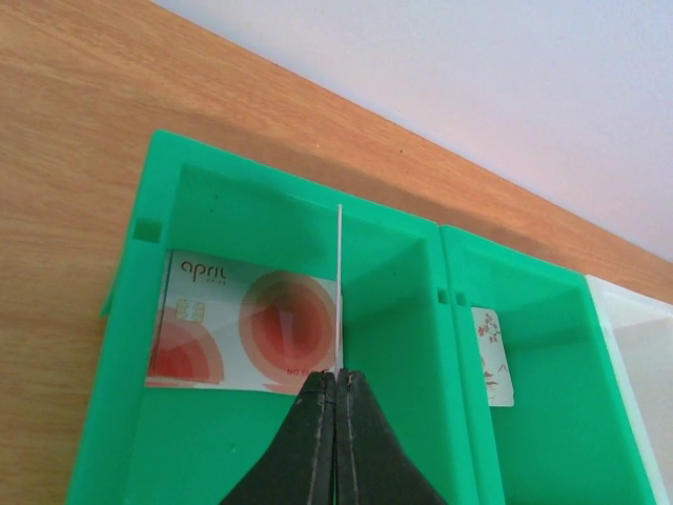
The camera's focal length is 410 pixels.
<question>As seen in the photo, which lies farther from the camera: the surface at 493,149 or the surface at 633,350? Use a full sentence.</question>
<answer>Of the surface at 493,149 and the surface at 633,350, the more distant from the viewpoint is the surface at 493,149.</answer>
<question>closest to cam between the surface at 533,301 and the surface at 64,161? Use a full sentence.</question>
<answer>Of the surface at 533,301 and the surface at 64,161, the shallower in depth is the surface at 64,161.</answer>
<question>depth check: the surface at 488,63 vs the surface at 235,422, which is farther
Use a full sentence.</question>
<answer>In this photo, of the surface at 488,63 and the surface at 235,422, the more distant one is the surface at 488,63.</answer>
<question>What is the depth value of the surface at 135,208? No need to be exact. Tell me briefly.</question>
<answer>The surface at 135,208 sits 4 in from the camera.</answer>
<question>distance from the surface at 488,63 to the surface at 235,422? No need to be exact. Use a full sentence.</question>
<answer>The direct distance between the surface at 488,63 and the surface at 235,422 works out to 11 in.</answer>
